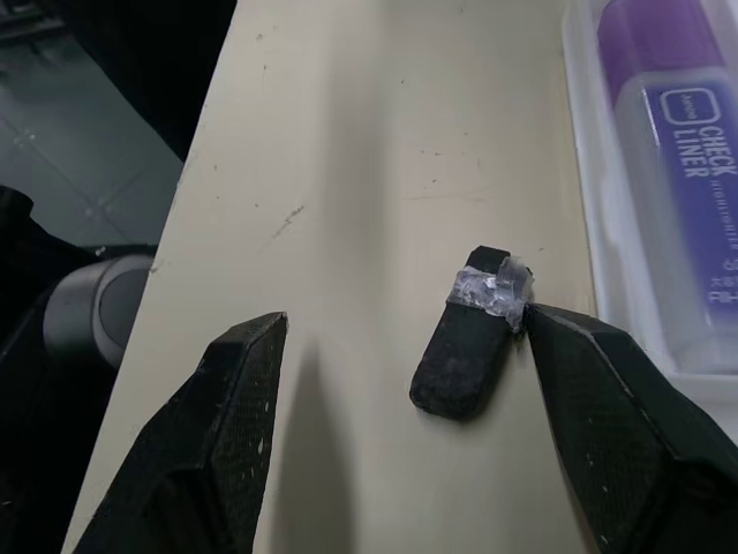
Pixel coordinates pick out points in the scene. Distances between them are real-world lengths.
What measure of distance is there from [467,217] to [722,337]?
0.066m

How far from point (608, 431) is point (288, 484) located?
69 millimetres

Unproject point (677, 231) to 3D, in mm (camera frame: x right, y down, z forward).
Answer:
(66, -10, 93)

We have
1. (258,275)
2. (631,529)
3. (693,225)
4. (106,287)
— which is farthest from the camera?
(106,287)

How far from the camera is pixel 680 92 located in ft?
0.350

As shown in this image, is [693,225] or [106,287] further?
[106,287]

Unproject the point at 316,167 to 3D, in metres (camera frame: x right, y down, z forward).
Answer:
(-0.015, -0.036, 0.151)

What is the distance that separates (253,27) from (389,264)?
138mm

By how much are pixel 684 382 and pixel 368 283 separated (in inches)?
2.93

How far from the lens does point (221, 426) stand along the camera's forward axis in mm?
64

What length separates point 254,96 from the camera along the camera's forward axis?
0.575 feet

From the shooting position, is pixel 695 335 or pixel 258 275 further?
pixel 258 275

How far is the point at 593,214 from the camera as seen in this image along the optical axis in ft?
0.360

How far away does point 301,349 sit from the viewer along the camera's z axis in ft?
0.392

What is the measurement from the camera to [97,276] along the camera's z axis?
0.969ft

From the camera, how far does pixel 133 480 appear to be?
59mm

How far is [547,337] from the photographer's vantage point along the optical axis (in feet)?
0.302

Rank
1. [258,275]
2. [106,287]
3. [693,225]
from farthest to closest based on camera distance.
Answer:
1. [106,287]
2. [258,275]
3. [693,225]

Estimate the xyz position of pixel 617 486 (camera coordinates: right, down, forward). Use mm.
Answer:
(38, 31, 66)

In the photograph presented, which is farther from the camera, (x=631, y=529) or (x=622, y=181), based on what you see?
(x=622, y=181)

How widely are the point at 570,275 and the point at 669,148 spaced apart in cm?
3.6

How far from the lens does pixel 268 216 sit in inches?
5.74

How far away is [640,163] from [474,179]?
4.4 cm
